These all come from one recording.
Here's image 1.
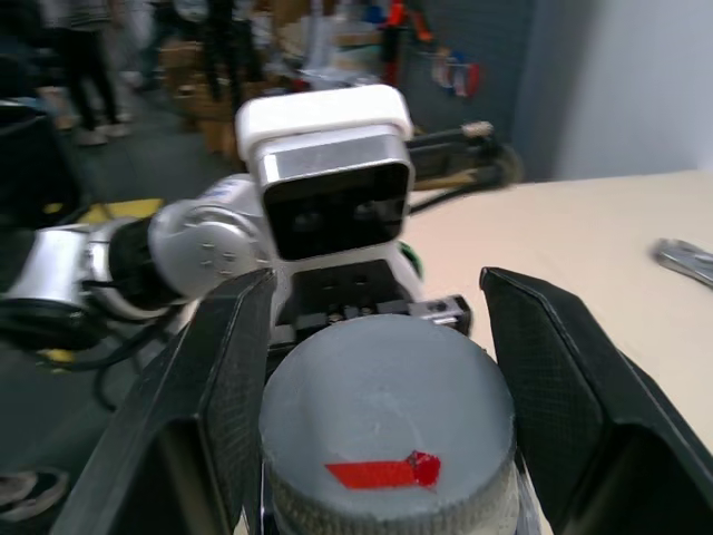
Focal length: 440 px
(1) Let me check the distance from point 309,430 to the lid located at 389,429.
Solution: Around 14mm.
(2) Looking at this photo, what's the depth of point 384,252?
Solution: It's roughly 158mm from the lens.
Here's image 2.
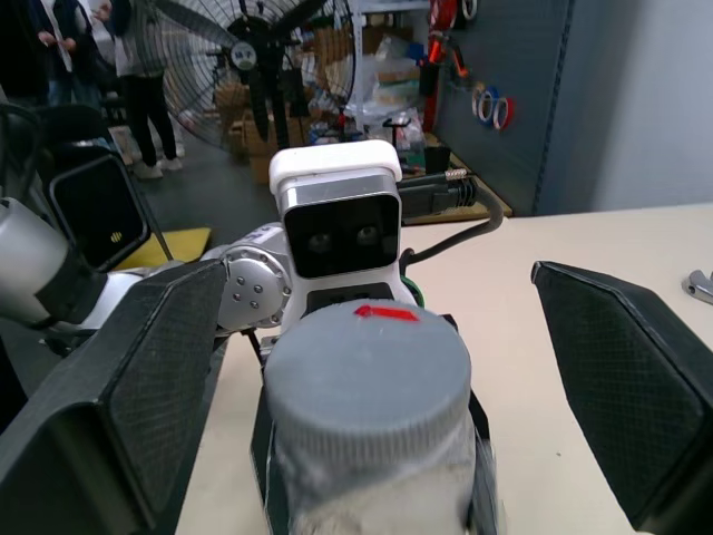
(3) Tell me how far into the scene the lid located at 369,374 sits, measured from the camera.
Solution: Somewhere near 86mm.
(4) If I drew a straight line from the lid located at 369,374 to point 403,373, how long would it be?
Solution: Best guess: 7mm.
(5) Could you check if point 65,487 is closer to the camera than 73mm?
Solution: yes
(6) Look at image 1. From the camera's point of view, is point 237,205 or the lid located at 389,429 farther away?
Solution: It's point 237,205.
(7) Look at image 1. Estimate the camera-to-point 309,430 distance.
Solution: Roughly 77mm.
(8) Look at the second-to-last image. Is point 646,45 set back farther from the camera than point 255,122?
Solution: yes
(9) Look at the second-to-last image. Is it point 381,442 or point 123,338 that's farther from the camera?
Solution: Point 123,338 sits farther back.
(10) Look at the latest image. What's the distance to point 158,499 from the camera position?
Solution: About 66mm from the camera.
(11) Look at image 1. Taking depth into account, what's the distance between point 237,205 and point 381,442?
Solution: approx 178mm
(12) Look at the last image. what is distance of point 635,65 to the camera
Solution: The camera is 877mm from point 635,65.
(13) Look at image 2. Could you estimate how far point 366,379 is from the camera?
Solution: Point 366,379 sits about 84mm away.
